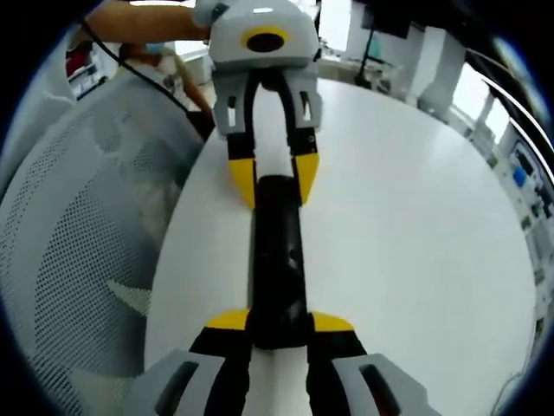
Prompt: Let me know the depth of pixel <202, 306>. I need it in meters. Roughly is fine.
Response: approximately 0.12 meters

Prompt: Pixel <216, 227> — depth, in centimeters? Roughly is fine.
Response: approximately 16 centimeters

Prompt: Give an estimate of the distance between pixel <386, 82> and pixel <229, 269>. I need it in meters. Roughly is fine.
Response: approximately 2.50 meters

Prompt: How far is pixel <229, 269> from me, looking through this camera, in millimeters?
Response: approximately 142 millimeters

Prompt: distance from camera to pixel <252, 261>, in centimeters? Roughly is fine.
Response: approximately 15 centimeters

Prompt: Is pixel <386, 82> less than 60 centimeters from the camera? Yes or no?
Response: no

